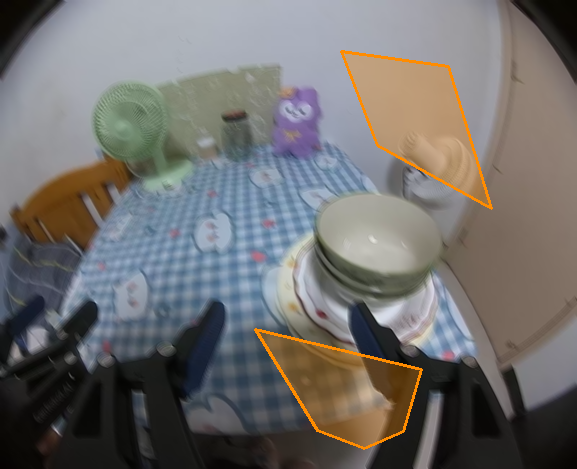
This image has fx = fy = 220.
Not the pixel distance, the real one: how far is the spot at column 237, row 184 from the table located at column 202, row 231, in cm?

17.2

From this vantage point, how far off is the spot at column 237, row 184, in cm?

51.2

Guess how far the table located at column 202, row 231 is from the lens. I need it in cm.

39.6

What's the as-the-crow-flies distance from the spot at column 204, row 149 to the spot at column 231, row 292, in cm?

48.1

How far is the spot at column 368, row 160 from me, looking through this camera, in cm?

77.9

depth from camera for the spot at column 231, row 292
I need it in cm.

30.4

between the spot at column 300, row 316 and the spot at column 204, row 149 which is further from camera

spot at column 204, row 149

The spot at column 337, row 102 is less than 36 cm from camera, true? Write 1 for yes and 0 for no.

0

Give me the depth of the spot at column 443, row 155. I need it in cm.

58.0

